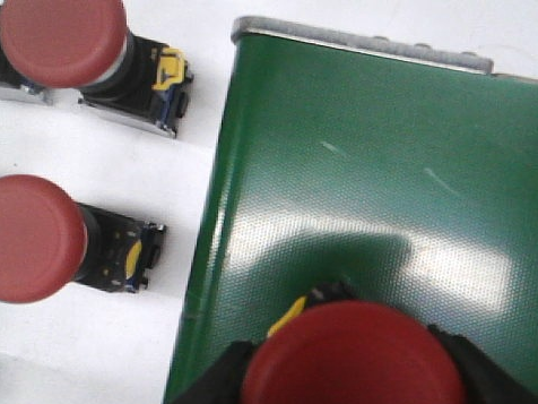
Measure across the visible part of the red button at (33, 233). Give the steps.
Actual size ≈ 3.6 cm
Endpoints: (33, 175), (33, 300)
Size in the image = 300 - 175 = 125 px
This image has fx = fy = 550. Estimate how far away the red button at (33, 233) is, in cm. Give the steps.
Distance from the camera = focal length · actual size / size in the image = 550 · 3.6 / 125 = 15.8 cm
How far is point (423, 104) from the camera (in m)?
0.166
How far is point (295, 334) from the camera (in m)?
0.099
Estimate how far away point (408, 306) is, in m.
0.165
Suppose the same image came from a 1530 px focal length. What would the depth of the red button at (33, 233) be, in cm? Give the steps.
Distance from the camera = focal length · actual size / size in the image = 1530 · 3.6 / 125 = 44.1 cm
